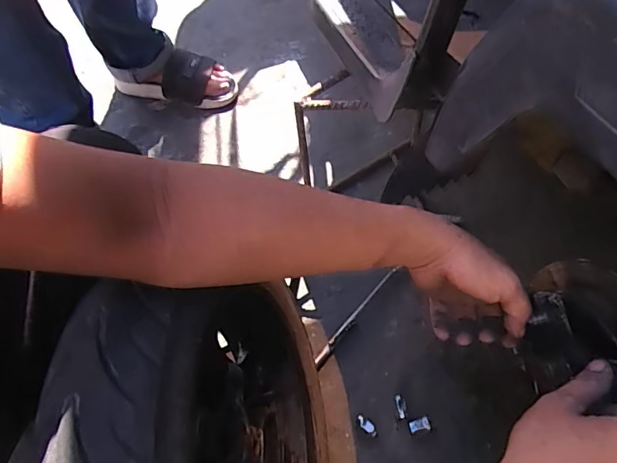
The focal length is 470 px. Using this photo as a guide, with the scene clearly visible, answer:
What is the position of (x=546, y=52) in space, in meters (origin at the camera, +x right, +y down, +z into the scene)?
(0.146, -0.109, 0.285)

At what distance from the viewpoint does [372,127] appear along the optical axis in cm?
87.6

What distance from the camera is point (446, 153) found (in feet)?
1.358

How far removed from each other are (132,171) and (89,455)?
0.157m

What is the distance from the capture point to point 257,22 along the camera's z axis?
103.6 cm

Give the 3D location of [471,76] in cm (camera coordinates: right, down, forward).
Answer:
(12.5, -11.8, 35.7)

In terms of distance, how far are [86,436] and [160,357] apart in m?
0.057

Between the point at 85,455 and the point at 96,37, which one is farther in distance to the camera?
the point at 96,37

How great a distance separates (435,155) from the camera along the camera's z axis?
42.7 cm

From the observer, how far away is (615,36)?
9.45 inches

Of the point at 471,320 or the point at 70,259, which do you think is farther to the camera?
the point at 471,320

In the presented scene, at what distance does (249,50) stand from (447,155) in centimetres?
74.0

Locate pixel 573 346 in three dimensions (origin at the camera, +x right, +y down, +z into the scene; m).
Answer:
(0.224, 0.097, 0.394)

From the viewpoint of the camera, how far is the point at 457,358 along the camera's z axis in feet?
2.131

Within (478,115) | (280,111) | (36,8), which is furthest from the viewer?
(280,111)

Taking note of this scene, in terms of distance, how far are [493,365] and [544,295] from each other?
0.258 metres

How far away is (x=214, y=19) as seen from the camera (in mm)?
1039

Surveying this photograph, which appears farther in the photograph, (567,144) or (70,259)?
(567,144)

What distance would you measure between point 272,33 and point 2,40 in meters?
0.590

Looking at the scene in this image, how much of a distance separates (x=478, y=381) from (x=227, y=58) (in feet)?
2.655

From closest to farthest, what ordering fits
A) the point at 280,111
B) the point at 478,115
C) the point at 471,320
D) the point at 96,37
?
the point at 478,115 < the point at 471,320 < the point at 96,37 < the point at 280,111

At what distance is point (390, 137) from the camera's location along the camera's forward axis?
883 mm

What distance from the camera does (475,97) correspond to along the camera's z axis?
0.358m
